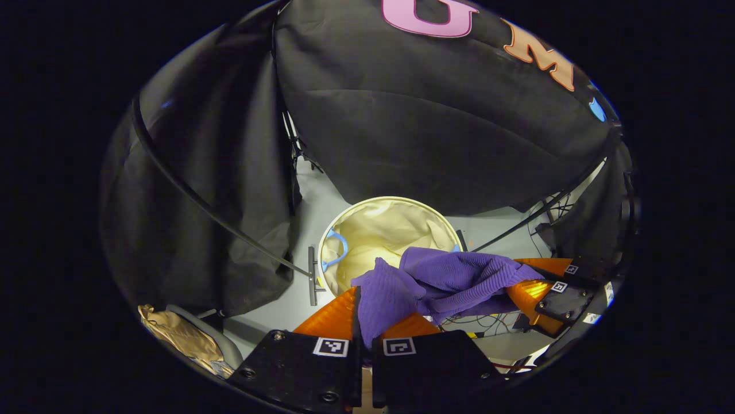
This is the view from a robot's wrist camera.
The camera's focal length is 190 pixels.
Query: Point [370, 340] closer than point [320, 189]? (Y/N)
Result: Y
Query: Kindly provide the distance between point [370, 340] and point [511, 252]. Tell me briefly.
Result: 783 millimetres
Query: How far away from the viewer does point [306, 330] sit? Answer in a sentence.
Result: I'd estimate 75 millimetres.
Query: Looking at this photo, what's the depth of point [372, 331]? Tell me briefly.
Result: Maybe 80 millimetres.
